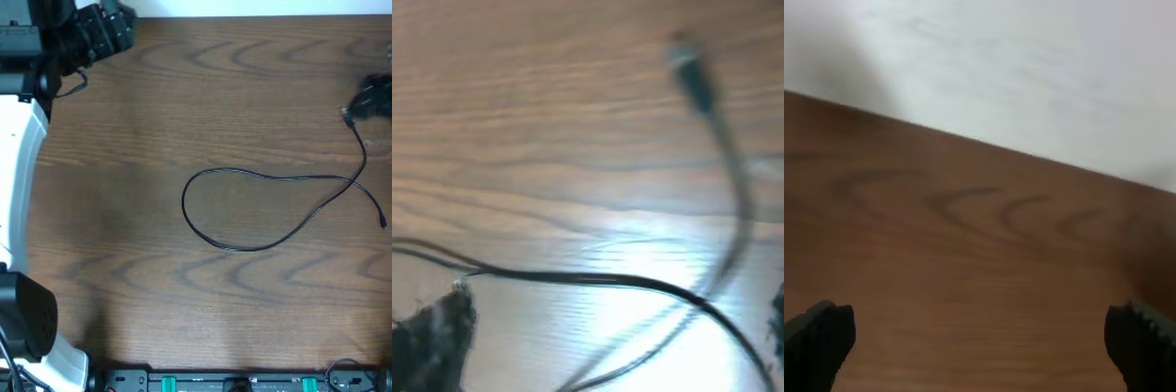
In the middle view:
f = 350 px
in-hand camera vertical offset from the gripper axis to the blurred plug @ (688, 74) ... Up: 5 centimeters.
the blurred plug @ (688, 74) lateral displacement from the gripper axis ... Right: 4 centimeters.
remaining stroke from the fingertips to the blurred plug @ (688, 74) ... 14 centimeters.
